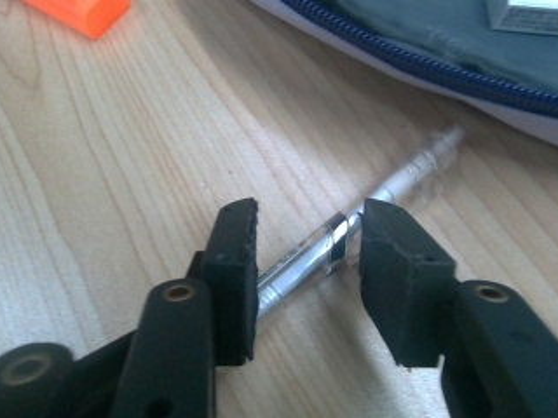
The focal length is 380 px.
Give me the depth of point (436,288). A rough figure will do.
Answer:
About 69 mm.
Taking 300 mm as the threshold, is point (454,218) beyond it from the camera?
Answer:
no
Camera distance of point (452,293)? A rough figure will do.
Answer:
Close to 69 mm.
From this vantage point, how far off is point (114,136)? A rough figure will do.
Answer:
That's 128 mm.
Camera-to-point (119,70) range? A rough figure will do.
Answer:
Maybe 138 mm.
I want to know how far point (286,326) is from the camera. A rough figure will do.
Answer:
Maybe 108 mm.
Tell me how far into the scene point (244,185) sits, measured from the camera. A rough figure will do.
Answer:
Around 123 mm.
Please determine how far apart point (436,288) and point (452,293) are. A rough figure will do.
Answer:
The distance is about 3 mm.
